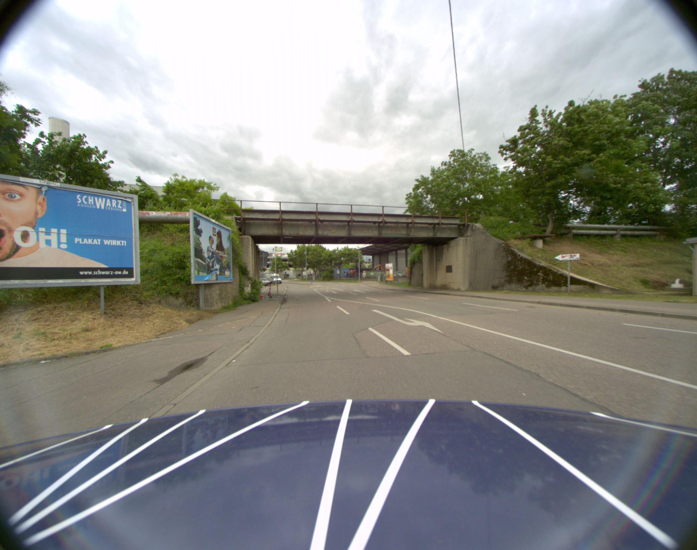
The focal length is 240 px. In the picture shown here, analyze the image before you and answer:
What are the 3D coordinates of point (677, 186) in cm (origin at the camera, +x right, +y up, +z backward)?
(2712, 758, -2026)

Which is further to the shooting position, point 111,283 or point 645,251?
point 645,251

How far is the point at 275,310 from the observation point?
13.4 m

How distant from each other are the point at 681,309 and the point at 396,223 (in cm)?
1446

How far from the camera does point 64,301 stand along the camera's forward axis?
7.39m

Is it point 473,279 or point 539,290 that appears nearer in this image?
point 539,290

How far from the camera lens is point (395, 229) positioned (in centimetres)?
1939

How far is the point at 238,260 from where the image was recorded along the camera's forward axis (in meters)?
13.1

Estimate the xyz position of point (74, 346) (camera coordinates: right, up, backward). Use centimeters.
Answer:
(-654, -164, -581)

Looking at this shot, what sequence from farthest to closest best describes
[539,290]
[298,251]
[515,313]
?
[298,251] > [539,290] > [515,313]

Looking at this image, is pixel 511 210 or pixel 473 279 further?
pixel 511 210

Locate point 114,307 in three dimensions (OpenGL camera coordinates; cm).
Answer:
(-752, -96, -784)

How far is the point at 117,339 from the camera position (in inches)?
257

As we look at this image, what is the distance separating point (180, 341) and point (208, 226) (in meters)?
5.60

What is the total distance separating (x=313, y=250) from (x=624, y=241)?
6253 centimetres

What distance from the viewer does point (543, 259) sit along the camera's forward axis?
52.4 ft

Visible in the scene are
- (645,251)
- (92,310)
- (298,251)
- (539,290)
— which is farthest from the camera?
(298,251)

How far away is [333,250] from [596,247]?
5013 centimetres

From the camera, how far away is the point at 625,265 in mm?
16185

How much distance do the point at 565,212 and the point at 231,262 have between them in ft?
72.8

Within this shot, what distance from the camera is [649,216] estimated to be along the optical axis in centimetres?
2243

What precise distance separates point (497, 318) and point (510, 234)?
1239 centimetres

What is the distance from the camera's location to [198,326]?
8581 millimetres
